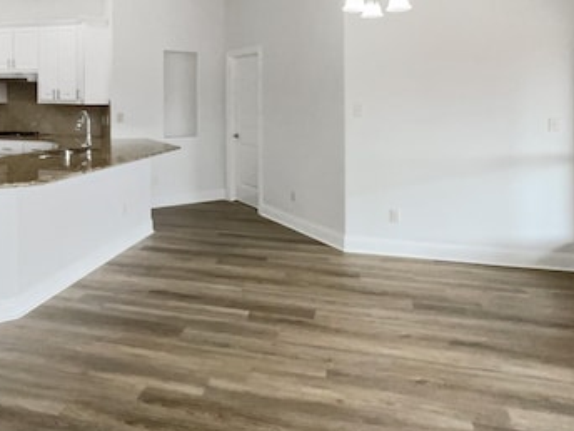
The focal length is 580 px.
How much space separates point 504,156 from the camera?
4964 mm

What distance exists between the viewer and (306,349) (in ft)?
10.5

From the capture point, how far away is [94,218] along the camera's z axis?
4.64m

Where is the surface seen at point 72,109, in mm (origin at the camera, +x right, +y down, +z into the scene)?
(-2805, -1387, 7291)

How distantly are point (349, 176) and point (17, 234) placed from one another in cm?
294

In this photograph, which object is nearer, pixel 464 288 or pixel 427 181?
pixel 464 288

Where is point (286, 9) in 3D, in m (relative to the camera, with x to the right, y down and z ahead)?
(-0.02, -2.21, 6.09)

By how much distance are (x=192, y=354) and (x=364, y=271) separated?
2.05m

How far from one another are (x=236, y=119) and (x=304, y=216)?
214cm

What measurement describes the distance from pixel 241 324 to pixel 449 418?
4.54 feet

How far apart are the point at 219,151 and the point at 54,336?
4.82 meters

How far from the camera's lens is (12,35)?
6.85 meters

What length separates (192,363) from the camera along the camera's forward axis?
298 centimetres

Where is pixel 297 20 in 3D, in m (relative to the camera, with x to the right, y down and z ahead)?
(0.10, -2.01, 5.89)

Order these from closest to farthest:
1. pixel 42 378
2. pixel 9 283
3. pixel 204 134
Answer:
pixel 42 378 < pixel 9 283 < pixel 204 134

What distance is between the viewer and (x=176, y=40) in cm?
716

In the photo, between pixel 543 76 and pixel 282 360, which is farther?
pixel 543 76

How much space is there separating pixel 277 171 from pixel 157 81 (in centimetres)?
196

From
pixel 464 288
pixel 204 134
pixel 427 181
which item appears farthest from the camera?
pixel 204 134

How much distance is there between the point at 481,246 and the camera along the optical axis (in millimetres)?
5117

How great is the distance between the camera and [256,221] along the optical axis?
6.62 meters

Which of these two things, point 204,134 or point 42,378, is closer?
point 42,378

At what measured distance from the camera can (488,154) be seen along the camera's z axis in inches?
197
